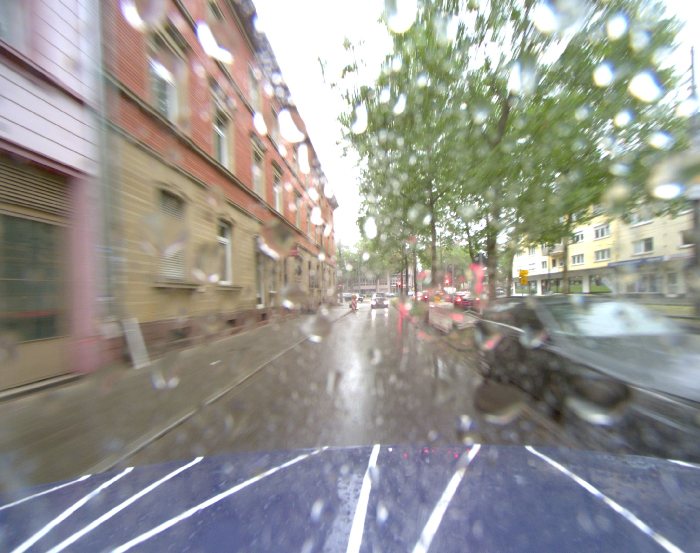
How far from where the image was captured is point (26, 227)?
4.89 metres

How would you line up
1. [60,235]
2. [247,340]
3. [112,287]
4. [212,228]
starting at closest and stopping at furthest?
[60,235] → [112,287] → [212,228] → [247,340]

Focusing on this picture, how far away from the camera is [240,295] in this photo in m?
11.1

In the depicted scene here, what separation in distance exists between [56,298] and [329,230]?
26597mm

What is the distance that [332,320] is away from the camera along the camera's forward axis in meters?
17.8

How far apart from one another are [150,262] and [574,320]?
7968 millimetres

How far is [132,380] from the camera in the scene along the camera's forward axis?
19.1ft

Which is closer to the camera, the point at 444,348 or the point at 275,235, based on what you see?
the point at 444,348

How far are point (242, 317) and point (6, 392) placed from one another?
6.60 metres

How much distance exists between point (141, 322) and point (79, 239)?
76.4 inches

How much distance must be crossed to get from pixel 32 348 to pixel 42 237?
1.82m

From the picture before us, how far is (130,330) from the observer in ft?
20.7

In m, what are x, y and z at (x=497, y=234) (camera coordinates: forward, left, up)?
(7.59, -3.94, 1.09)

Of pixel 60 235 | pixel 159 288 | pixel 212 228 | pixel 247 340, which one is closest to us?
pixel 60 235

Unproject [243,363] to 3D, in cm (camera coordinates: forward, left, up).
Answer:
(715, 246, -207)

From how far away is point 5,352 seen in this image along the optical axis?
4.67 metres

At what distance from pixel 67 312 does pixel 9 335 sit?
80 centimetres

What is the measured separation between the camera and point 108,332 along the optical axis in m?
5.82

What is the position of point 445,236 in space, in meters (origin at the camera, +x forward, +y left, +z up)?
(32.38, -10.86, 4.42)

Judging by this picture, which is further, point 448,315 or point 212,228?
point 448,315

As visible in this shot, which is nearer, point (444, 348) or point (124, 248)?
point (124, 248)

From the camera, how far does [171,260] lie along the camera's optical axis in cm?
793

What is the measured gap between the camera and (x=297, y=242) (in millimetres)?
19159
